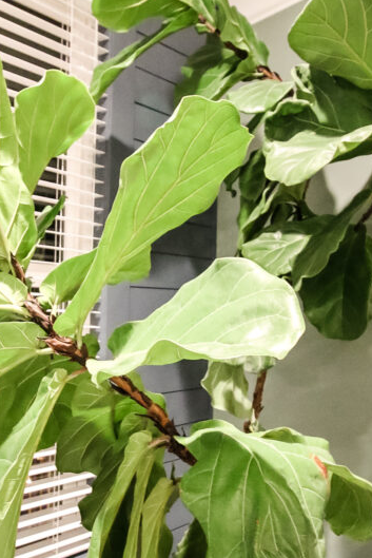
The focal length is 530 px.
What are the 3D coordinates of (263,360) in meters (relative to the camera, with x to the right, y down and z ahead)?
(0.13, 0.14, 0.91)

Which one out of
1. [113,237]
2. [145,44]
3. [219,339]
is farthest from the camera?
[145,44]

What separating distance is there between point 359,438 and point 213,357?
1.06 metres

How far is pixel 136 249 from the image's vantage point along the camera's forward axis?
683mm

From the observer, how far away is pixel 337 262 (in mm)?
1087

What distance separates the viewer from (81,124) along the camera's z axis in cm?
70

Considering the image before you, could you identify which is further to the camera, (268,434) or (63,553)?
(63,553)

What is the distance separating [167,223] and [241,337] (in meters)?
0.22

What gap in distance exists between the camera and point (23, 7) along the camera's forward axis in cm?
145

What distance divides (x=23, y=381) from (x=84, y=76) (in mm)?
1067

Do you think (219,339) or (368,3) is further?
(368,3)

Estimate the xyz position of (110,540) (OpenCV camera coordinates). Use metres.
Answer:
(-0.13, 0.46, 0.91)

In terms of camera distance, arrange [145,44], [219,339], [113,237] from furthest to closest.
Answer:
1. [145,44]
2. [113,237]
3. [219,339]

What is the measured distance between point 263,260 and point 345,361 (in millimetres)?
584

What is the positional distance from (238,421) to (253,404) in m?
0.61

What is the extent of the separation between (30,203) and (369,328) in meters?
1.02

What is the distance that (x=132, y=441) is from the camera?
78 cm

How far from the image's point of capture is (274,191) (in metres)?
1.09

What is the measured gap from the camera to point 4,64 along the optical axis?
1372mm

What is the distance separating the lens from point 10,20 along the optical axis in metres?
1.46

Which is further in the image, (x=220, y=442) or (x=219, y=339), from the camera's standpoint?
(x=220, y=442)

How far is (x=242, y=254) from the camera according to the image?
106 centimetres

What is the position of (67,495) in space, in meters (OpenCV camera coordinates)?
(-0.32, 0.58, 1.38)
